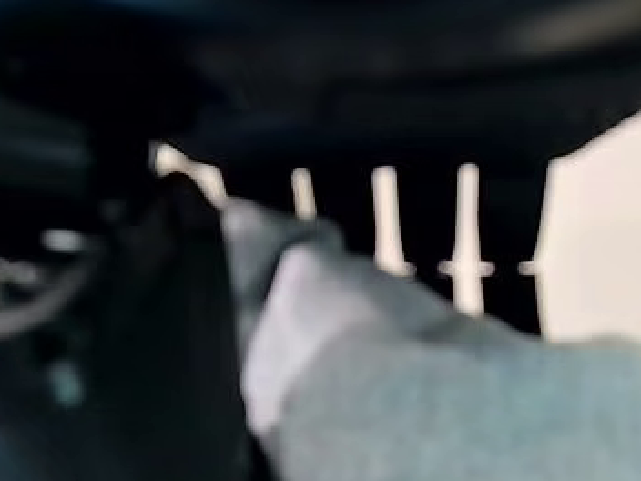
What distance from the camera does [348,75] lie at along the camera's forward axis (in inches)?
2.33

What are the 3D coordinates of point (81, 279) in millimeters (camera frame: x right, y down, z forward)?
(-26, 5, 66)

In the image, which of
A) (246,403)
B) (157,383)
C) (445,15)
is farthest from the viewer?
(246,403)

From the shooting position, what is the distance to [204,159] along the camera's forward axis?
3.72 inches

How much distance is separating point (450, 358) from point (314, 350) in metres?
0.028

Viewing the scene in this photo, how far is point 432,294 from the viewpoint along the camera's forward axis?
0.379 feet

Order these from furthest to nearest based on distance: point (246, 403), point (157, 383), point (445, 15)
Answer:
point (246, 403), point (157, 383), point (445, 15)

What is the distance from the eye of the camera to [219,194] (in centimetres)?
10.7

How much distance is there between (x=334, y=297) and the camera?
11.3 cm

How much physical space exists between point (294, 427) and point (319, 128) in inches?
2.37

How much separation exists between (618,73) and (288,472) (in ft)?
0.288

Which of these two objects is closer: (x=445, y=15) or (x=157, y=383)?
(x=445, y=15)

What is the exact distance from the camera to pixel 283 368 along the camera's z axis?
0.367ft

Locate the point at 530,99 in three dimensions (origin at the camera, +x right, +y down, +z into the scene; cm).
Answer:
(2.4, -1.7, 6.1)

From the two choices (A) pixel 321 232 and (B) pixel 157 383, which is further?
(A) pixel 321 232

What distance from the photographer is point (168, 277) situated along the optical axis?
75mm

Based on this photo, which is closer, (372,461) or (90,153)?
(90,153)

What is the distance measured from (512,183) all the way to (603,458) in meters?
0.057

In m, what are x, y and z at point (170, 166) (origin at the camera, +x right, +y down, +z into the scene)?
(-0.020, -0.010, 0.079)

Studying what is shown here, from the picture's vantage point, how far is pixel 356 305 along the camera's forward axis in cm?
11.3

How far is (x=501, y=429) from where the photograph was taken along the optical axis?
0.329 feet

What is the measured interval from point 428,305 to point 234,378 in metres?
0.043
